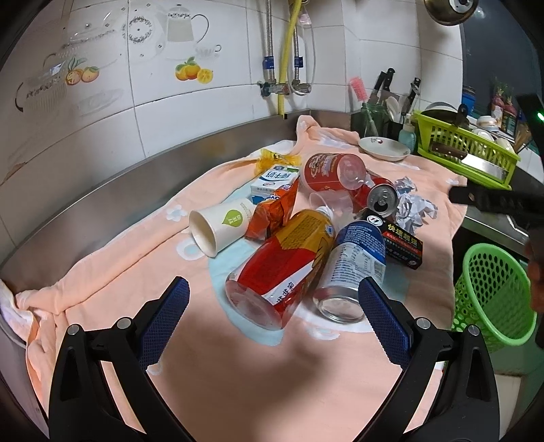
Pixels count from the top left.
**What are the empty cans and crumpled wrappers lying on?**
They are lying on a peach-coloured cloth with a pale pattern.

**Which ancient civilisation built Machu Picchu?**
Machu Picchu was built by the Inca civilisation.

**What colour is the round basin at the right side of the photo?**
The round basin is bright green.

**Seen from the camera, which is farther off, the red can near 381,201 or the item near 401,243? Answer in JSON.**
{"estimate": "red can"}

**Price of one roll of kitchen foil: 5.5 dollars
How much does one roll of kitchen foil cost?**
One roll of kitchen foil costs 5.5 dollars.

**Find the real distance, not the image one, between the item near 102,204 and the red can near 381,201. (in inches) Answer in JSON.**
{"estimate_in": 18.0}

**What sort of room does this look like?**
It looks like a kitchen with white tiled walls.

